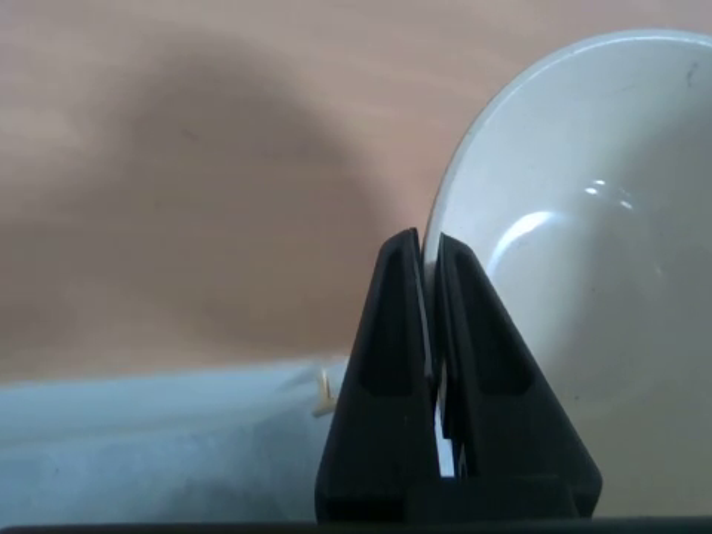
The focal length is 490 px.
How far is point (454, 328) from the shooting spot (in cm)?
8.5

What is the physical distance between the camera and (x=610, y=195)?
0.157 meters

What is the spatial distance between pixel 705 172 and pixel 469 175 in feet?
0.279

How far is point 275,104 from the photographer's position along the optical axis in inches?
9.45

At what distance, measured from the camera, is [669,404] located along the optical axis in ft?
0.489

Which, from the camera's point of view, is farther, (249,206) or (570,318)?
(249,206)

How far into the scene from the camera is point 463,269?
0.312ft

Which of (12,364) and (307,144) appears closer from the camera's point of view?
(12,364)

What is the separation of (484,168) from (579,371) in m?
0.076

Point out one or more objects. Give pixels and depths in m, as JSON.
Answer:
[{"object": "large bowl", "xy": [659, 267], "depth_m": 0.157}]

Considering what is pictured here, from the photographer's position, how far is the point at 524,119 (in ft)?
0.422

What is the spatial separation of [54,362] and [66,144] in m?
0.082

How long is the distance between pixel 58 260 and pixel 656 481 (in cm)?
20.5

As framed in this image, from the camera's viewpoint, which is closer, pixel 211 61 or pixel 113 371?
pixel 113 371

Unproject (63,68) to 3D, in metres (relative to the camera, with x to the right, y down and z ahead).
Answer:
(-0.115, -0.078, 0.199)

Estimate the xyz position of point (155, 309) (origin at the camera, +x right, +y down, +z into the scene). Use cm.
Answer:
(-7.0, 1.5, 17.5)

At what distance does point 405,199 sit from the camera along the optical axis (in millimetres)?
253

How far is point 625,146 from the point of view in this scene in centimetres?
14.6
